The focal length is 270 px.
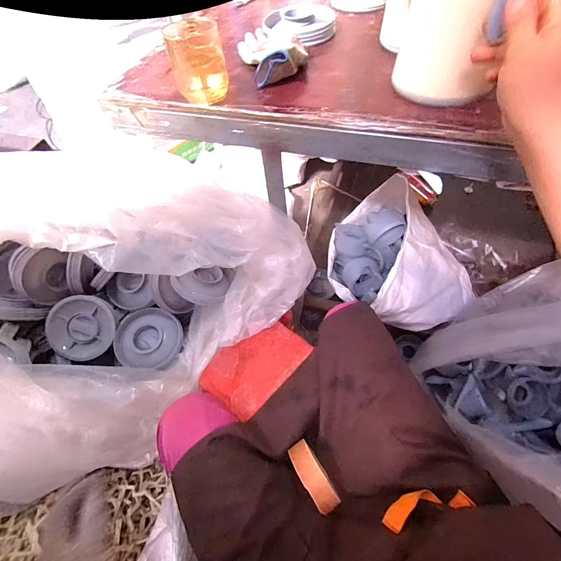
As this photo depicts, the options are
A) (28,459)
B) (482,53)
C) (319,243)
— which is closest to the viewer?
(482,53)

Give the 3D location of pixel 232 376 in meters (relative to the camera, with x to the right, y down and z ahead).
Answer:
(-0.091, 0.183, 0.520)

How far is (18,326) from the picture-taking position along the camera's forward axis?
1.827 ft

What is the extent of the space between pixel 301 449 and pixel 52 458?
366 millimetres

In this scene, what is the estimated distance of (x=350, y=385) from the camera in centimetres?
45.3

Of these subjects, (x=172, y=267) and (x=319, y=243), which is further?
(x=319, y=243)

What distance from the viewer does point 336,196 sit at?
124.7 cm

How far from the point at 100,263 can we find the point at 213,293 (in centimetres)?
22.6

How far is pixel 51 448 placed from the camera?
0.407 meters

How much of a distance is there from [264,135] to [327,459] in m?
0.540

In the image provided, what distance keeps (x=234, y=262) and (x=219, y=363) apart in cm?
20.0

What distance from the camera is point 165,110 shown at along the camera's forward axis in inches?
17.92

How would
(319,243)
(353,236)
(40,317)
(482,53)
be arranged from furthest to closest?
1. (319,243)
2. (353,236)
3. (40,317)
4. (482,53)

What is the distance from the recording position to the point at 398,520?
0.335 m

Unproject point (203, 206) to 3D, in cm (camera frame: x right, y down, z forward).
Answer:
(-14.2, -13.7, 51.2)

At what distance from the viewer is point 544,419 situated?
0.638m

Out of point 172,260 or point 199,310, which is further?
point 199,310

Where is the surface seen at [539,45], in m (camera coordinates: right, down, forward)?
(0.232, -0.211, 0.243)

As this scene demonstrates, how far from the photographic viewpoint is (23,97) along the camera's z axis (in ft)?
6.455

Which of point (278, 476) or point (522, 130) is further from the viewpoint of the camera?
point (278, 476)

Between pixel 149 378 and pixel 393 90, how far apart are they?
2.069 feet

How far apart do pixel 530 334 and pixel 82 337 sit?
36.45 inches

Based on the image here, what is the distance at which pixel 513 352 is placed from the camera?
1.848 feet
